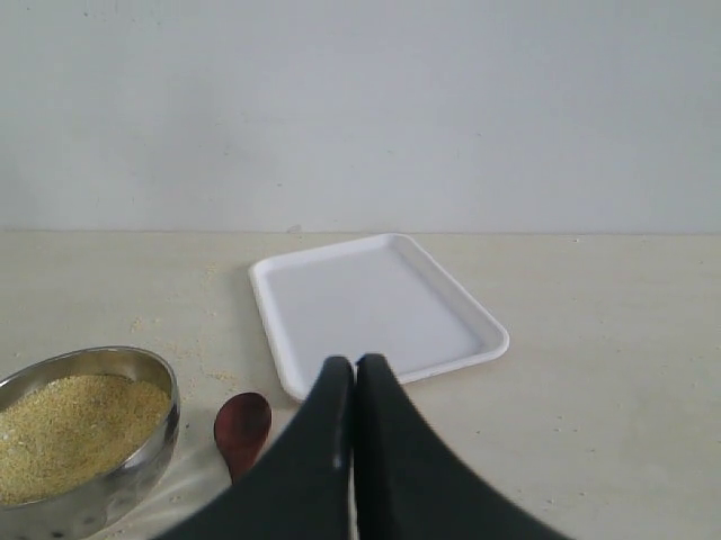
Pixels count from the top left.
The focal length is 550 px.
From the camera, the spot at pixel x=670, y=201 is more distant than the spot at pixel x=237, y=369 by 6.2 in.
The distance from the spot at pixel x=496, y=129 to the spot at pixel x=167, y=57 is 14.9 in.
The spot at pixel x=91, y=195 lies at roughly 29.1 in from the camera.
